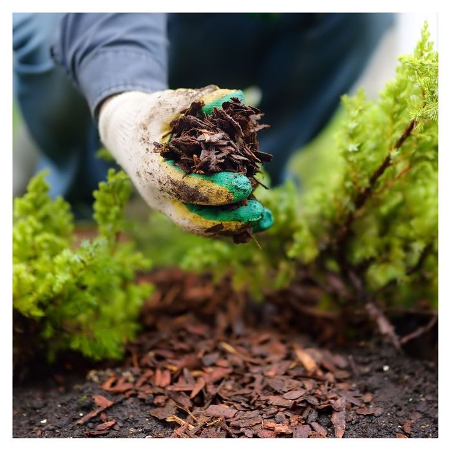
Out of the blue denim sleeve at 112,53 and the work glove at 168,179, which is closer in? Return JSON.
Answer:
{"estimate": "work glove"}
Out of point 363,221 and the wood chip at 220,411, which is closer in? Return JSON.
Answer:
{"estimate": "wood chip at 220,411"}
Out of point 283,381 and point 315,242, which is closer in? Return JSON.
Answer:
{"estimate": "point 283,381"}
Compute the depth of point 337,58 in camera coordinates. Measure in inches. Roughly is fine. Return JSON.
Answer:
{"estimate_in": 42}
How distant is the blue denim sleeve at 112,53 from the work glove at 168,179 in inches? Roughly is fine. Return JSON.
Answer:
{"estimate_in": 8}
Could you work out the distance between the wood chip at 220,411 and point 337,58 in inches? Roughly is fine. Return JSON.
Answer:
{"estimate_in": 25}
